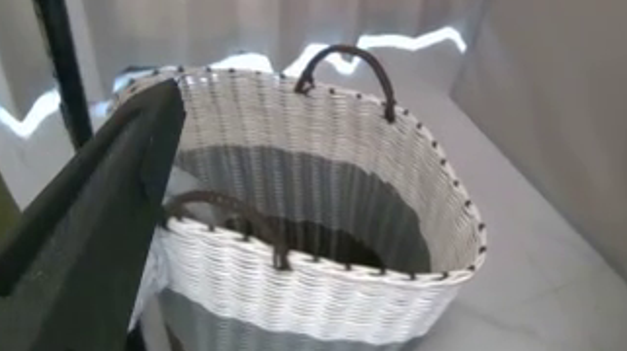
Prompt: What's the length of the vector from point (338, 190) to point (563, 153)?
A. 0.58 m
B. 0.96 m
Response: A

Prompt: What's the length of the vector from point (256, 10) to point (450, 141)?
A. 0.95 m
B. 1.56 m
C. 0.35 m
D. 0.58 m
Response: D

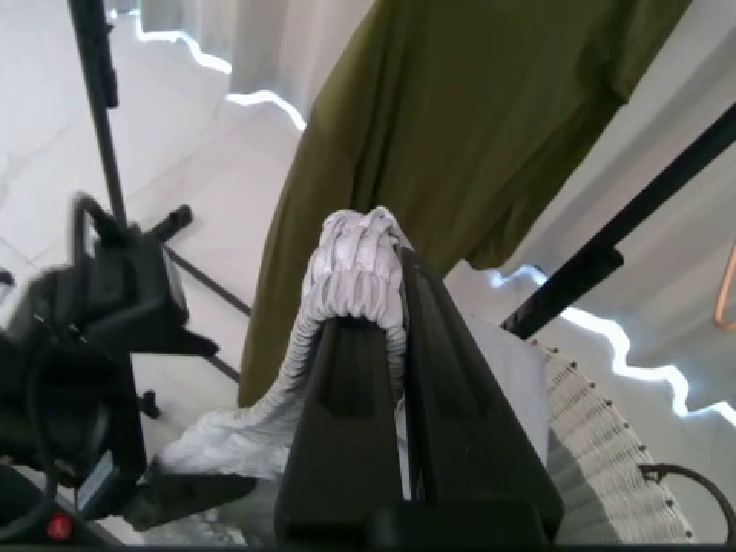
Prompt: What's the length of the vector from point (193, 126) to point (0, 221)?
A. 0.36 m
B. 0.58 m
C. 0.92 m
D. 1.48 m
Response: B

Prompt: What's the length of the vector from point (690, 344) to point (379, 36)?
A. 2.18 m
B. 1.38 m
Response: B

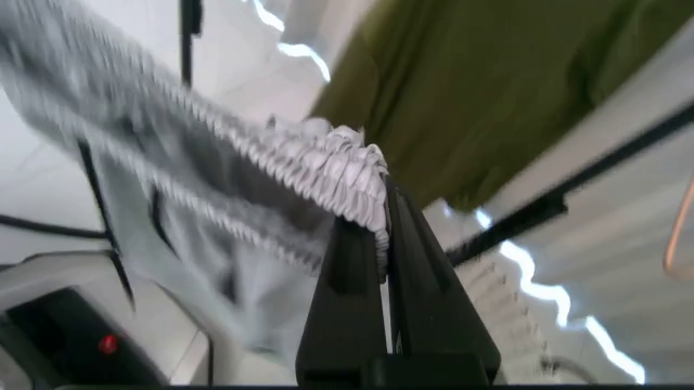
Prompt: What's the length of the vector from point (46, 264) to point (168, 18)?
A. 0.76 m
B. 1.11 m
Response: B

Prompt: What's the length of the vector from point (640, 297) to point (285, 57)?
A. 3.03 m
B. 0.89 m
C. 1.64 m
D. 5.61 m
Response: C

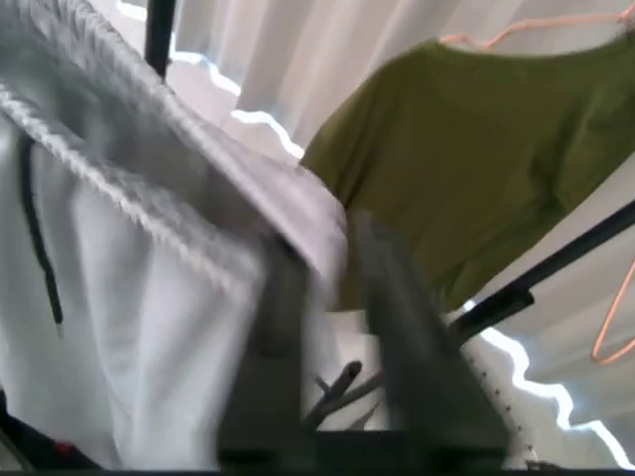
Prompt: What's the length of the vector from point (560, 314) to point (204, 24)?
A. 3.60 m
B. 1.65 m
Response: B

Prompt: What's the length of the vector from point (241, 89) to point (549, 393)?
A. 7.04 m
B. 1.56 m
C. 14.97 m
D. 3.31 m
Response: B

